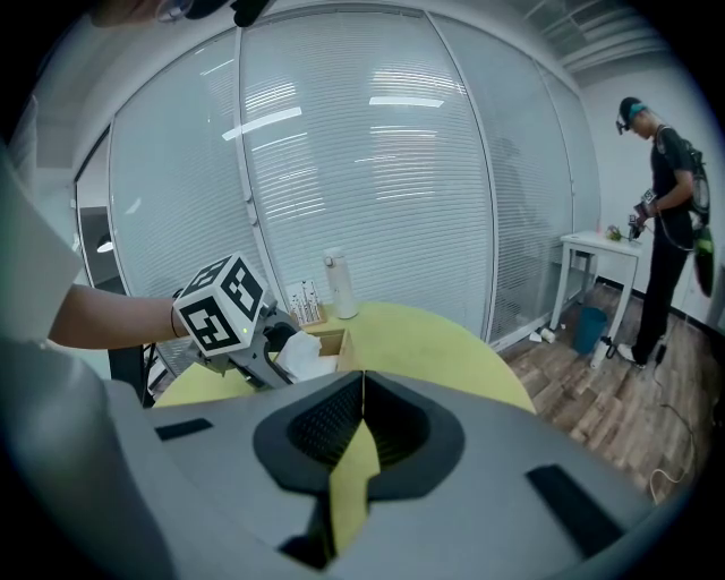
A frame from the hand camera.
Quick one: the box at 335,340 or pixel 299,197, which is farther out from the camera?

Pixel 299,197

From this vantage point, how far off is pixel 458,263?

75cm

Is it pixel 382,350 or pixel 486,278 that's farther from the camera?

Pixel 486,278

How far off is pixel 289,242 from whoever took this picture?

60cm

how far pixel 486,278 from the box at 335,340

89cm

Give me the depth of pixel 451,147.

56cm

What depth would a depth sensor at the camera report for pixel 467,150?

57cm

